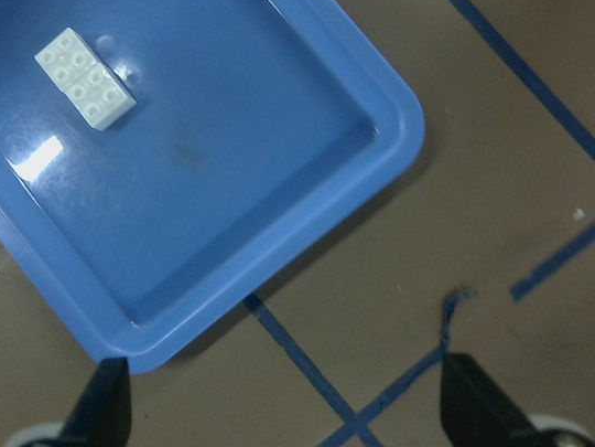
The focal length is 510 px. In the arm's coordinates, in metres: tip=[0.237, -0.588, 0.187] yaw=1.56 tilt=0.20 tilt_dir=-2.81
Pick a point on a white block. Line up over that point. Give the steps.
White block: at (67, 60)
Where the gripper would land: (283, 287)
Error right in the picture ≈ -0.138 m
Error up in the picture ≈ 0.156 m
Picture right, in the arm's axes = (cos(yaw), sin(yaw)) = (cos(1.56), sin(1.56)) = (0.011, 1.000)
Picture up, in the arm's axes = (-sin(yaw), cos(yaw)) = (-1.000, 0.011)
Move = error right × picture right + error up × picture up = -0.138 × (0.011, 1.000) + 0.156 × (-1.000, 0.011) = (-0.158, -0.136) m
Goal = tip + move = (0.237, -0.588) + (-0.158, -0.136) = (0.079, -0.724) m
Distance to move = √((-0.158)² + (-0.136)²) = 0.208 m
Lined up before the move (within 0.02 m)? 0.208 ≥ 0.02, so no
